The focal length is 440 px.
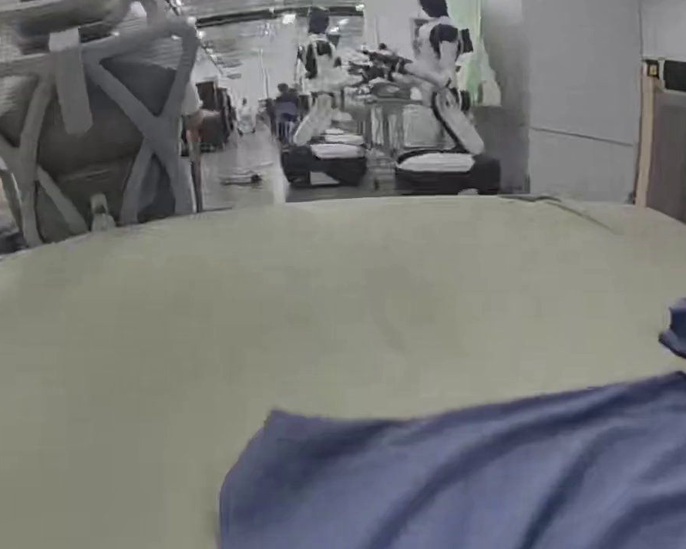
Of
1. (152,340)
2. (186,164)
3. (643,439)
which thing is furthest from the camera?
(186,164)

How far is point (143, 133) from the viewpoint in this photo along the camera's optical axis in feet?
2.973

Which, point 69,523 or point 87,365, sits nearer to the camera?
point 69,523

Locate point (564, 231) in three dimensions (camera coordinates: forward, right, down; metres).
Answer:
(0.793, 0.423, -0.101)

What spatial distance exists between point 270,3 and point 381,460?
756.7 centimetres

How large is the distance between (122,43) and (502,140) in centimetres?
313.3

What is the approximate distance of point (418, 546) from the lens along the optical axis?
201 millimetres

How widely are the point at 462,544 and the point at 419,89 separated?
3.142 metres

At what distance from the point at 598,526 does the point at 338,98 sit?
3.779 metres

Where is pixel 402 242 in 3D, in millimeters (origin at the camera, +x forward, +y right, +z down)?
(696, 94, -52)

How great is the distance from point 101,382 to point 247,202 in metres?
3.089

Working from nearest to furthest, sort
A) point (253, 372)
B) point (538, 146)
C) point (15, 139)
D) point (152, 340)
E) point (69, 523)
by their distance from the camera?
point (69, 523) < point (253, 372) < point (152, 340) < point (15, 139) < point (538, 146)

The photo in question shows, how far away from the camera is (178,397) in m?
0.328

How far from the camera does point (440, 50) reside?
8.584 ft

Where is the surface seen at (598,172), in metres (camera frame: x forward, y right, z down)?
(2.971, 1.899, -0.852)

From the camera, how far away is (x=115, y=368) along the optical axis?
374 mm

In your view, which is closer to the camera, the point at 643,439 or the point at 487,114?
the point at 643,439

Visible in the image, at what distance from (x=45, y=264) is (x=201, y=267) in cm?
38.1

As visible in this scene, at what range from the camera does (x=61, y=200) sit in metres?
0.884

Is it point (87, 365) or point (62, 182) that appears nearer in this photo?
point (87, 365)

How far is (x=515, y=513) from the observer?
218 mm

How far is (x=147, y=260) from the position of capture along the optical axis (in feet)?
2.228

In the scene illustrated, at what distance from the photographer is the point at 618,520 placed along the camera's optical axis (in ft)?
0.678
